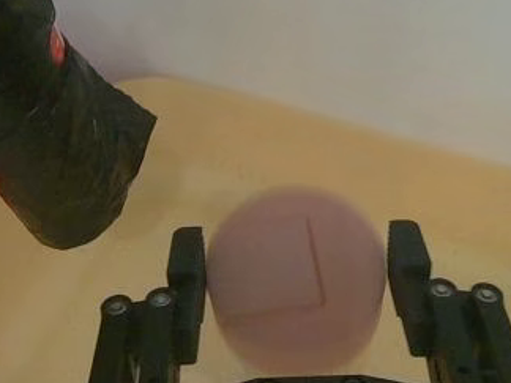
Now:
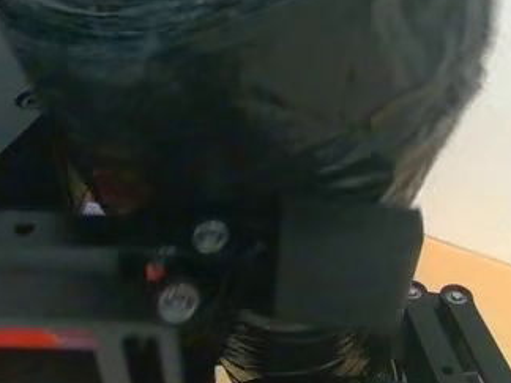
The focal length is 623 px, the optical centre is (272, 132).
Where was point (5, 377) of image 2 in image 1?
out of view
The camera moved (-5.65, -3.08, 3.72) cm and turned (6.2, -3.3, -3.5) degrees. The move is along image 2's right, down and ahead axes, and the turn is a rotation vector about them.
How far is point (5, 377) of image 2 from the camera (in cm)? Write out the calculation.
In image 1: out of view, so can't triangulate
Depth by eye ≈ 8.3 cm
